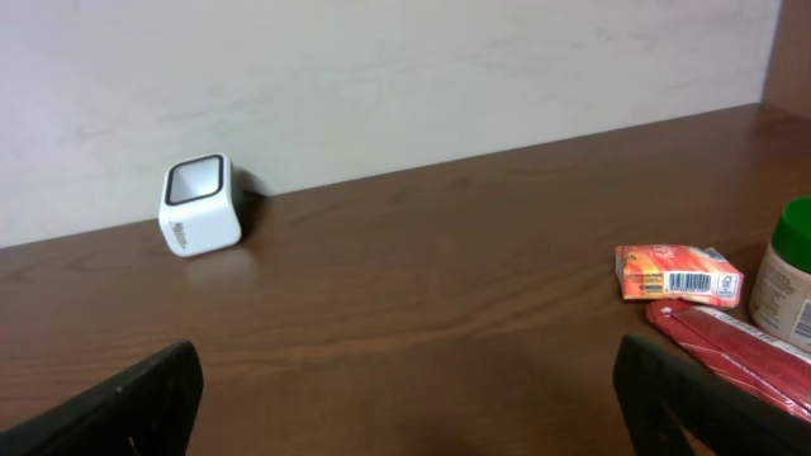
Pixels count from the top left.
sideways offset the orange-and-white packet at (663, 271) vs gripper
It's 18.6 centimetres right.
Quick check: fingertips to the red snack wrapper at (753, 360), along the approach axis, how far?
11.4 centimetres from the fingertips.
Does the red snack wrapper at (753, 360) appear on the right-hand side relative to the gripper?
yes
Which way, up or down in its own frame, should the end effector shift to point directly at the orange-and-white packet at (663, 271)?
Go down.
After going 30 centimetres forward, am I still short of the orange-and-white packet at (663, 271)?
no
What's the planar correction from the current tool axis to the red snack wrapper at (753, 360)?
Go 20.5 centimetres right and 9.9 centimetres down.
